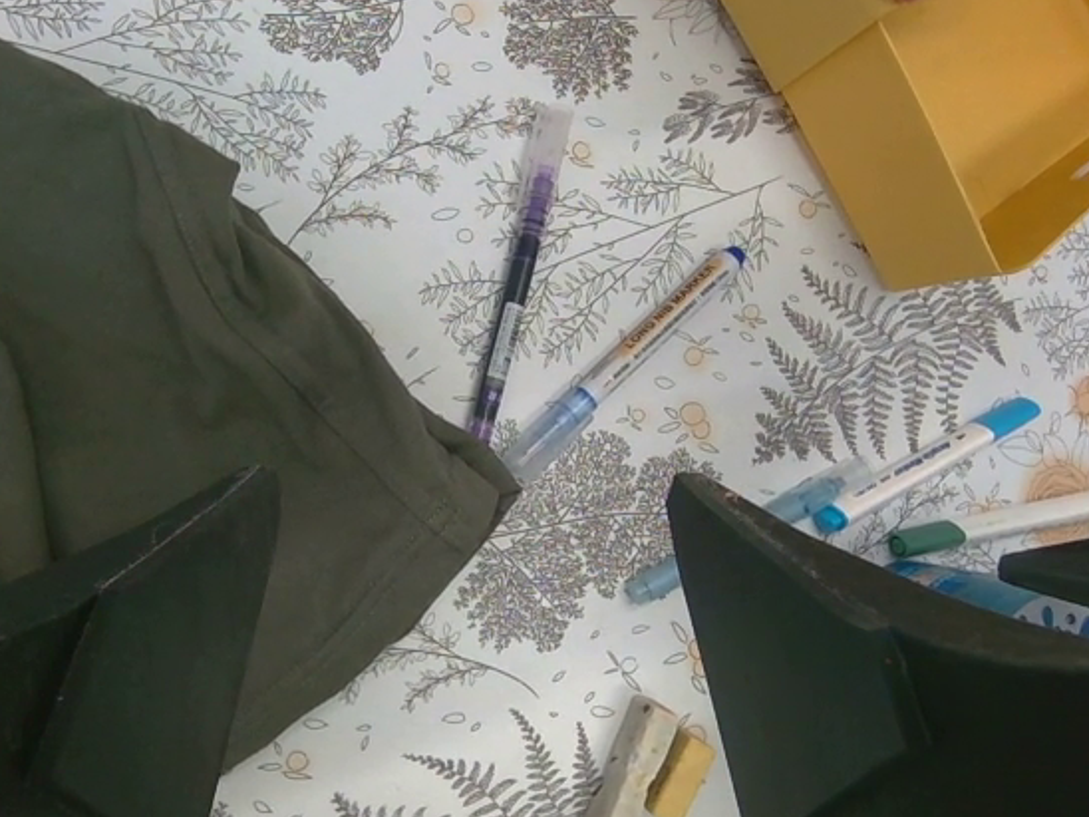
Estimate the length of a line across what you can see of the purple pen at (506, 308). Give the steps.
Real size ≈ 13.5 cm
Edge pixels: (476, 434), (556, 108)
Apparent size = √((556 − 476)² + (434 − 108)²) = 336 px
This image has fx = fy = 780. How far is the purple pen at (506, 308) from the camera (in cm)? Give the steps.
Depth = focal length × real size ÷ apparent size = 780 × 13.5 ÷ 336 = 31.3 cm
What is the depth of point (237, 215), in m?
0.256
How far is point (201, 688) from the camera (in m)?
0.112
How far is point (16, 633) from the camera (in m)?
0.071
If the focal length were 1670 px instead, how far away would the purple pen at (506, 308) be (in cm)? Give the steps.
Depth = focal length × real size ÷ apparent size = 1670 × 13.5 ÷ 336 = 67.1 cm
